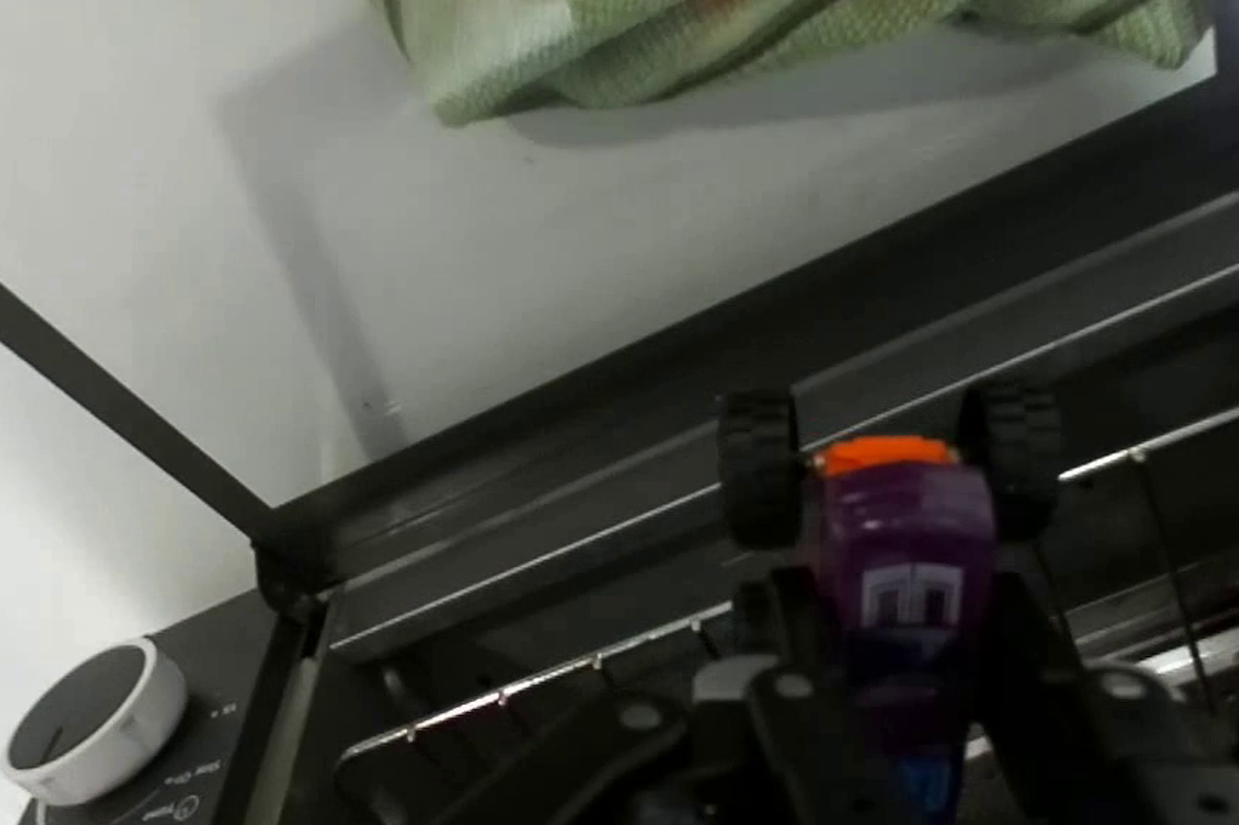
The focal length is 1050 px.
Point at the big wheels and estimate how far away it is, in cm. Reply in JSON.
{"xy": [758, 470], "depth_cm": 16.4}
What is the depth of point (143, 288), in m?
0.246
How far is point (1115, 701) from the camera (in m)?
0.124
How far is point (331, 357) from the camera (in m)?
0.273
